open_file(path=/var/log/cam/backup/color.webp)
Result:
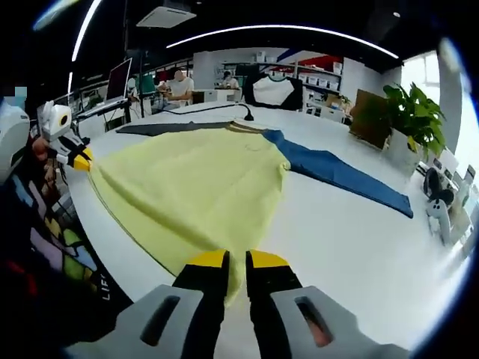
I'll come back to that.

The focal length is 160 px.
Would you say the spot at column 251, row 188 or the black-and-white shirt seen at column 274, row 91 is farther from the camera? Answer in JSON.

{"estimate": "black-and-white shirt seen at column 274, row 91"}

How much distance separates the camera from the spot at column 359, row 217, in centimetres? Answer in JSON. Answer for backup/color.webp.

{"estimate_cm": 17.7}

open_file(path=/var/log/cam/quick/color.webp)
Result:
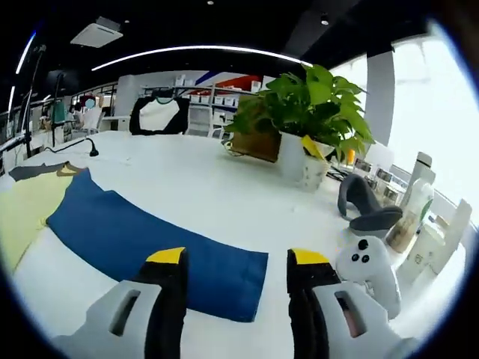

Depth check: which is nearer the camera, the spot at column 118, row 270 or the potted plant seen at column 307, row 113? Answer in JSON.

{"estimate": "spot at column 118, row 270"}

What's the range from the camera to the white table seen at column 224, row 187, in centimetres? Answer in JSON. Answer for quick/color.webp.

{"estimate_cm": 32.8}

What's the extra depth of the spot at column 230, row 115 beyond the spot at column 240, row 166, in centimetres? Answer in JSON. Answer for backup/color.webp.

{"estimate_cm": 40.2}

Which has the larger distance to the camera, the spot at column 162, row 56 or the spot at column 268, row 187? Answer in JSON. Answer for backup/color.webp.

{"estimate": "spot at column 162, row 56"}

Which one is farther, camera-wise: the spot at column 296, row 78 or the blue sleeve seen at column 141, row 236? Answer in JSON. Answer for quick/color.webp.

{"estimate": "spot at column 296, row 78"}

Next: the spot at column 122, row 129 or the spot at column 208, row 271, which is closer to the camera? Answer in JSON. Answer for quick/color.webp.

{"estimate": "spot at column 208, row 271"}

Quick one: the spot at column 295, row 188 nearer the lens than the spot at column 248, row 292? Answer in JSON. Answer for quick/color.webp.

{"estimate": false}

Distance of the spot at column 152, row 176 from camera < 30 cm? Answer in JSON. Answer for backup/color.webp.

{"estimate": true}

